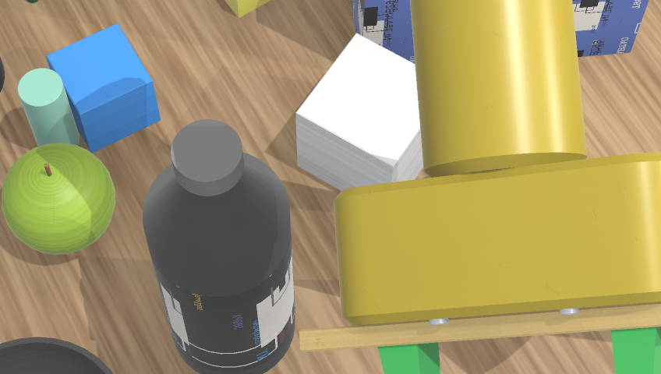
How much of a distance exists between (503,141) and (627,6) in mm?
468

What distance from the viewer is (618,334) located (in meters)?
0.341

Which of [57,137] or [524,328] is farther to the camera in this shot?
[57,137]

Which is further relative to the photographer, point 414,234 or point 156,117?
point 156,117

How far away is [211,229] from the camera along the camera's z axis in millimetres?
599

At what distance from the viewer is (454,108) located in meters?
0.350

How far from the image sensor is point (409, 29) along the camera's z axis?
2.567 feet

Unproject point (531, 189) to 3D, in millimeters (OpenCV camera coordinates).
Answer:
(50, 1, 342)

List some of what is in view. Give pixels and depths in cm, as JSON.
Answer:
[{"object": "bottle", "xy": [222, 252], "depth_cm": 60.7}, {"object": "cube", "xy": [106, 87], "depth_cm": 76.5}]

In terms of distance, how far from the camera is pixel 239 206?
0.598m

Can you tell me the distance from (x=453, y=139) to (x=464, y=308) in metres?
0.043

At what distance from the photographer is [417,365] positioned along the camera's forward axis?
362 millimetres

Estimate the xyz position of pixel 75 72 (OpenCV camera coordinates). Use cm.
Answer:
(-14.2, -6.4, 77.0)

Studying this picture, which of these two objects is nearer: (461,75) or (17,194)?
(461,75)

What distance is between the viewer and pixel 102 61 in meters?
0.773

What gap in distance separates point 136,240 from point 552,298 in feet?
1.521

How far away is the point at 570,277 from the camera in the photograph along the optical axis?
336 mm

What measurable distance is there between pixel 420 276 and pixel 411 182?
0.024m
